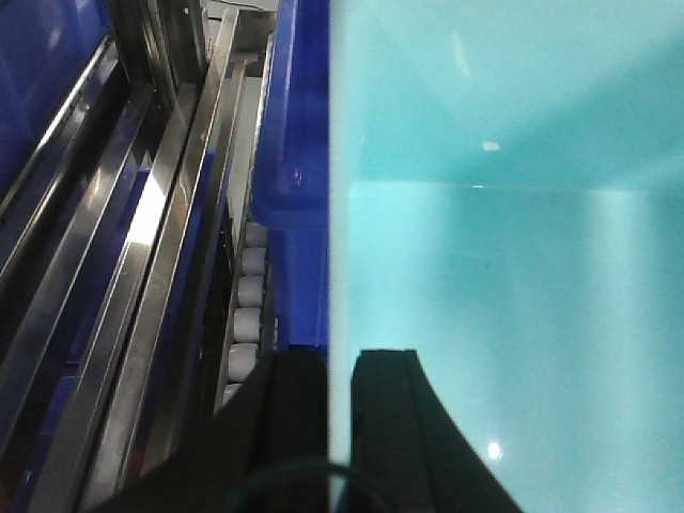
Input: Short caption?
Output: Bins beside metal rails
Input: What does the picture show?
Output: A close-up view shows a turquoise bin on the right, dark blue plastic behind it, shiny rails and a row of small pale rollers on the left, and dark gripper parts at the bottom.
Input: distance camera the blue bin at (512, 268)
Reply in plain English.
Output: That's 21.9 cm.
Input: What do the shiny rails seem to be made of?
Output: They seem to be made of metal.
Input: Which is further off, the point at (235, 362) or the point at (289, 491)? Reply in plain English.
Output: The point at (235, 362) is further.
Input: what is distance of the point at (588, 478) to the camera
Reply in plain English.
Output: Depth: 20.0 cm.
